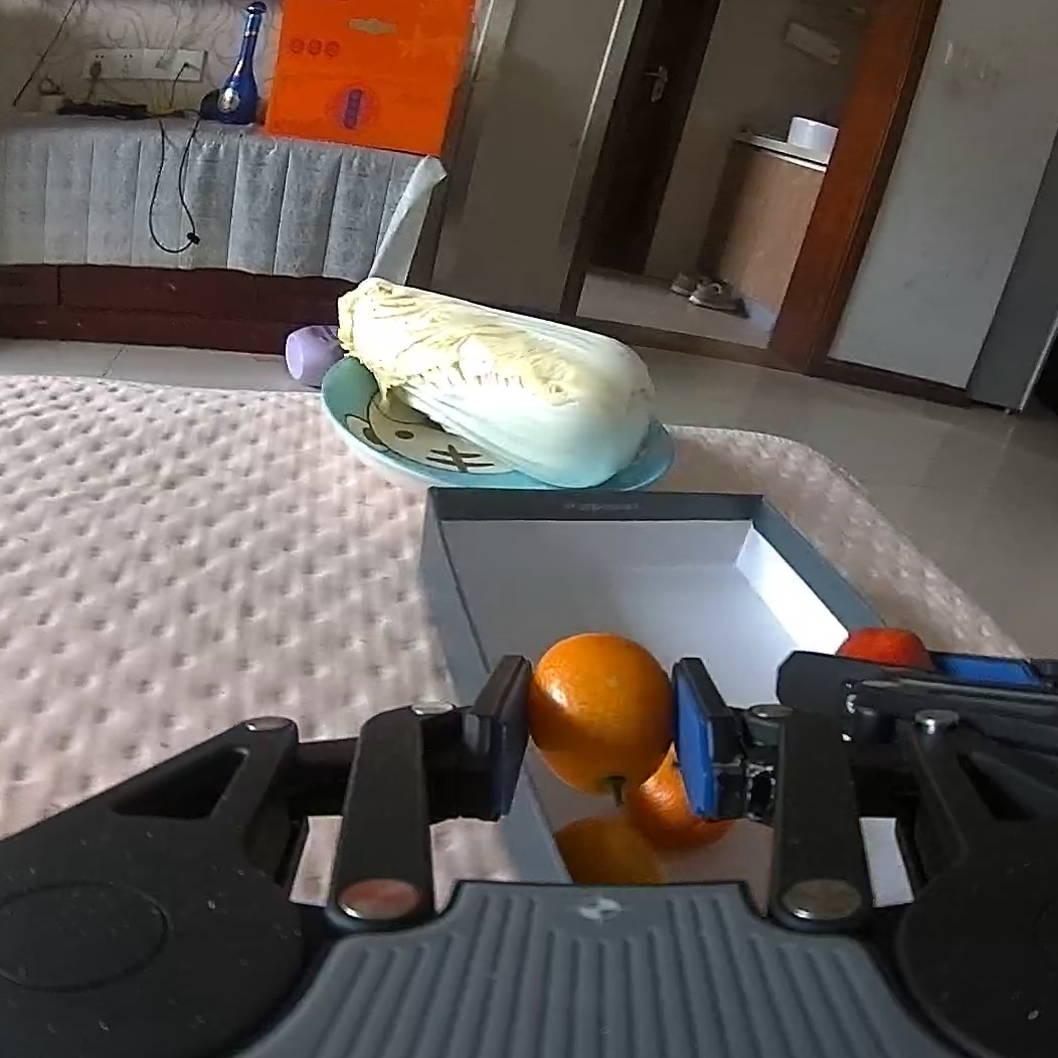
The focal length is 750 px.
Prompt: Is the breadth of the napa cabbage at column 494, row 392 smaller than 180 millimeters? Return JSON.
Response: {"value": true}

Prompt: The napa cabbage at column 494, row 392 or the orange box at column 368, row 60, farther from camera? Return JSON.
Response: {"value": "orange box"}

